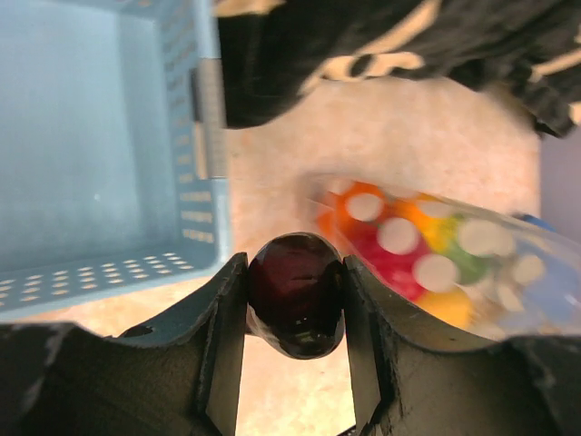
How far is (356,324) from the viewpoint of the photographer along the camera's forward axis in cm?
7.9

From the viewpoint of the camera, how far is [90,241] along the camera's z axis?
269 mm

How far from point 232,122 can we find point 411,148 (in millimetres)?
272

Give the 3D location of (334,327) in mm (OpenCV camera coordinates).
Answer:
(10, 28, 90)

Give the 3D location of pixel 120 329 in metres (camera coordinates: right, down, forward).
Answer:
(-0.142, 0.090, 0.286)

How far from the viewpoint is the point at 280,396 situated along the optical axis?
37.4 centimetres

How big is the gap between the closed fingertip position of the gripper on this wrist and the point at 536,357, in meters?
0.119

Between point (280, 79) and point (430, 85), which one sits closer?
point (280, 79)

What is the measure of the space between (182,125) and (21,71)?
112 millimetres

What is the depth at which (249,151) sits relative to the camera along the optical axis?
1.119ft

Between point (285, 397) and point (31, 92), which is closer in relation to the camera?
point (31, 92)

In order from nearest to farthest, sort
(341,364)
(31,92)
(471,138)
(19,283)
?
(341,364), (19,283), (31,92), (471,138)

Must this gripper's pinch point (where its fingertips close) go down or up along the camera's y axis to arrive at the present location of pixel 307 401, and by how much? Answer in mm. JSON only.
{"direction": "down", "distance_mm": 185}

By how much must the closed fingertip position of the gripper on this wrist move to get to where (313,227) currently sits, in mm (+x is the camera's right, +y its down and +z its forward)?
(19, -9, 238)

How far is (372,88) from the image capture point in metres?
0.424

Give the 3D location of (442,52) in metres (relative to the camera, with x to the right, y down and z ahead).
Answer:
(0.151, -0.170, 0.360)

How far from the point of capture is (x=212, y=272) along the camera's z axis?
0.239m

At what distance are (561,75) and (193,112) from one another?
20.55 inches

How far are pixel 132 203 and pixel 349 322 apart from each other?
251 mm

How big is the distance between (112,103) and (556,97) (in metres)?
0.599

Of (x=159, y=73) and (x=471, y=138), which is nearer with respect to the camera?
(x=159, y=73)

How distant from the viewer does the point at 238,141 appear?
1.097ft

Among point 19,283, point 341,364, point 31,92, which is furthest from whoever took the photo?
point 31,92

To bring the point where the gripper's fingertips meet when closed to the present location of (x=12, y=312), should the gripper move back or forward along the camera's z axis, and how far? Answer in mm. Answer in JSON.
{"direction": "forward", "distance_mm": 31}

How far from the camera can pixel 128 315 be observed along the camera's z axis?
29.0 cm

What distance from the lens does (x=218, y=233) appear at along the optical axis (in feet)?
0.789

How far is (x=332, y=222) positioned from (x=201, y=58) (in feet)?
0.629
